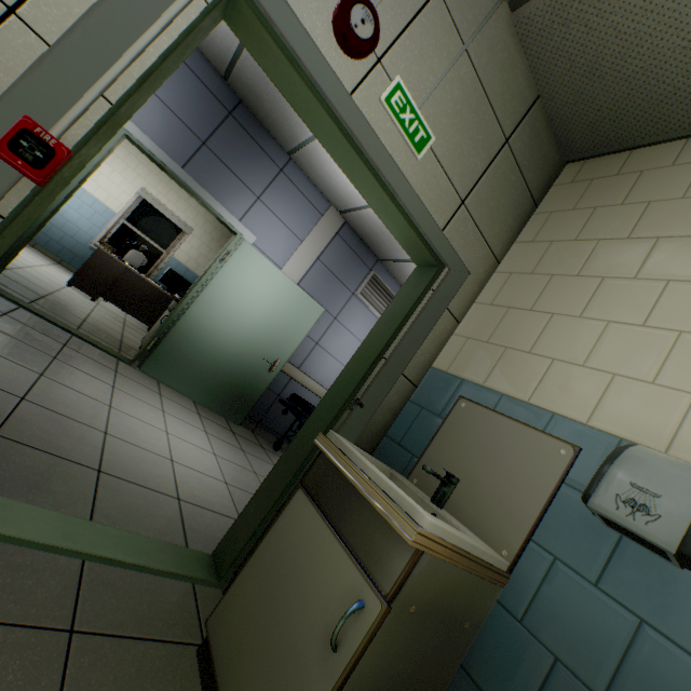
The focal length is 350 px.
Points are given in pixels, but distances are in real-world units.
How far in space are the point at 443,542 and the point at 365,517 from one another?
0.25 meters

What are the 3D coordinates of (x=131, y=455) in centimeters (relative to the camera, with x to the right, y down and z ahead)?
(-144, 74, 232)

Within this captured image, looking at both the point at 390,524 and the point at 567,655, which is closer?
the point at 390,524

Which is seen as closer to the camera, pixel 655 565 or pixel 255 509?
pixel 655 565

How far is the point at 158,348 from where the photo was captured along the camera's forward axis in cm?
413

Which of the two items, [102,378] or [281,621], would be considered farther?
[102,378]

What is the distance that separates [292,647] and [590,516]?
109 centimetres

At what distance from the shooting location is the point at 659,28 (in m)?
1.56

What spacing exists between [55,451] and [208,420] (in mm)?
2355

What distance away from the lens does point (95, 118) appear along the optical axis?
1.11 metres

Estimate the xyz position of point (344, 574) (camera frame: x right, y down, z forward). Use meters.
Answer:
(0.00, 0.71, 1.07)

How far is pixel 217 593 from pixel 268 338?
3.32 metres

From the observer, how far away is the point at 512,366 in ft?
5.78

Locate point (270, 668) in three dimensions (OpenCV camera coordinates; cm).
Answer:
(-23, 99, 106)

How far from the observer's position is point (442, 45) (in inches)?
66.4

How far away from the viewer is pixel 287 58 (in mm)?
1360

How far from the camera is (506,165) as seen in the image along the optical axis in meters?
2.09

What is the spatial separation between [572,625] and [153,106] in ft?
16.9

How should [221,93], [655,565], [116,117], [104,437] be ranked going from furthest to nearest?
[221,93] → [104,437] → [116,117] → [655,565]

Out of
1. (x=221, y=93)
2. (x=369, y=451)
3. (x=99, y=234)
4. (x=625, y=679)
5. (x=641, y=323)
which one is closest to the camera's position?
(x=625, y=679)

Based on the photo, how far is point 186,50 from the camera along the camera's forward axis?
1.28 metres

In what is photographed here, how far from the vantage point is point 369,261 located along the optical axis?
18.0 ft

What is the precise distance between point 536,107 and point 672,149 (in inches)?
29.8
